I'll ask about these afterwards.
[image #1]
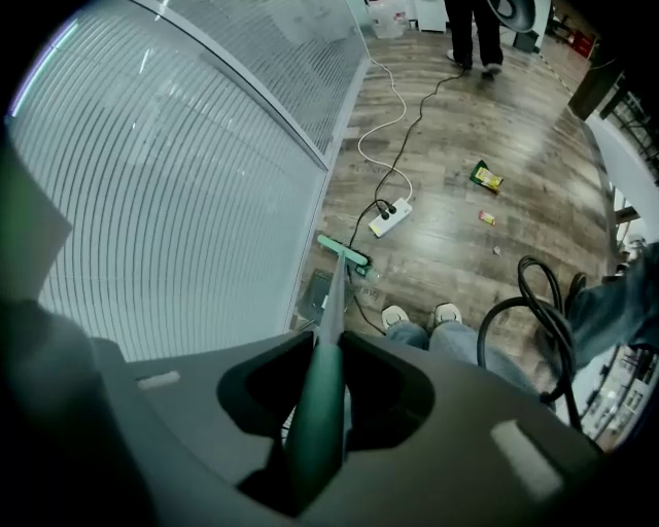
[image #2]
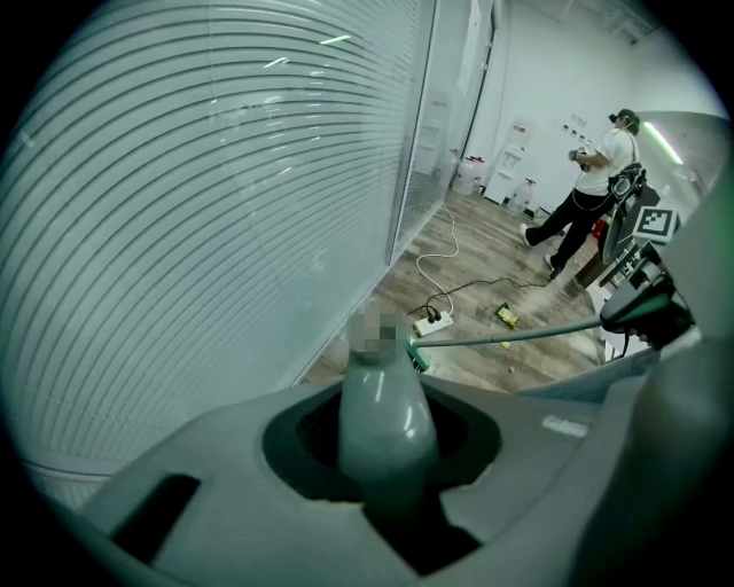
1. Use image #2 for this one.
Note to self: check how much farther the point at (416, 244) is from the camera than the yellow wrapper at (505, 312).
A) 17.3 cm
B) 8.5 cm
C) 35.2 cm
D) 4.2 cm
C
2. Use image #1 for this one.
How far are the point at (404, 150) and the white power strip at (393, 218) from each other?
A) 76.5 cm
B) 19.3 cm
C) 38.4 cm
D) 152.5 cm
C
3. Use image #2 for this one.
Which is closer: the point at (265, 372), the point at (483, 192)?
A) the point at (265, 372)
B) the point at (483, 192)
A
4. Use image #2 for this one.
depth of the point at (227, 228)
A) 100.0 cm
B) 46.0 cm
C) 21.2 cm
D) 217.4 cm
C
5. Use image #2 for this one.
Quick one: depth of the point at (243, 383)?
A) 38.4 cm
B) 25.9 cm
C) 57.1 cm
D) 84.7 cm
A
